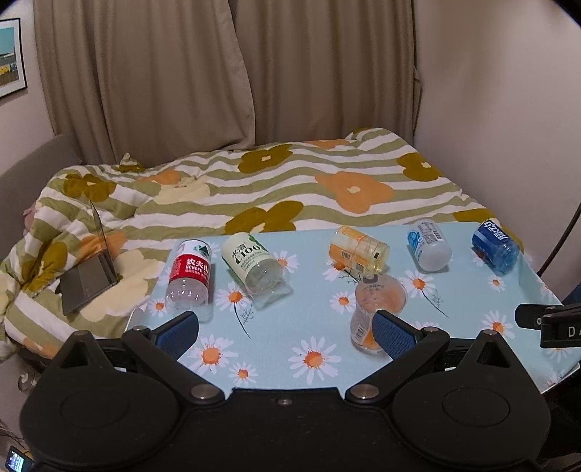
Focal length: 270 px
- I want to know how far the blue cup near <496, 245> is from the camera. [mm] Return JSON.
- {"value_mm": 366}
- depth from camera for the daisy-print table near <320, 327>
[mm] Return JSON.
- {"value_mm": 348}
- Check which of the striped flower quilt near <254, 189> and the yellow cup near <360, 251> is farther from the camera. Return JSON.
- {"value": "striped flower quilt"}
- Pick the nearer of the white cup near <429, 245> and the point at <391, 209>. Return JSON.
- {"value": "white cup near <429, 245>"}
